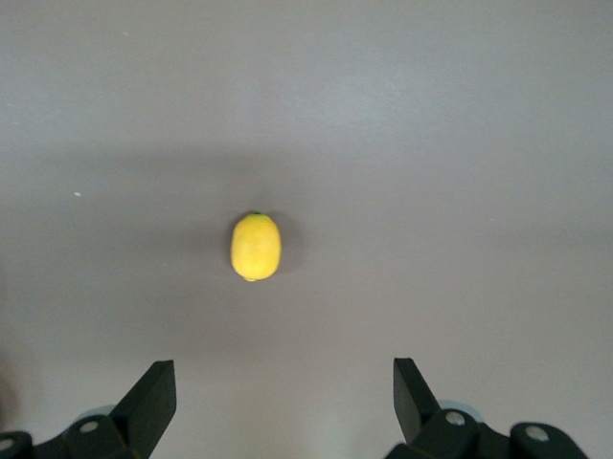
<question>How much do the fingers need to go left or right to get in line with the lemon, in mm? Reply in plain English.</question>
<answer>Roughly 50 millimetres to the left.</answer>
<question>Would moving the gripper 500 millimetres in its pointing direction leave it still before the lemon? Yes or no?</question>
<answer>no</answer>
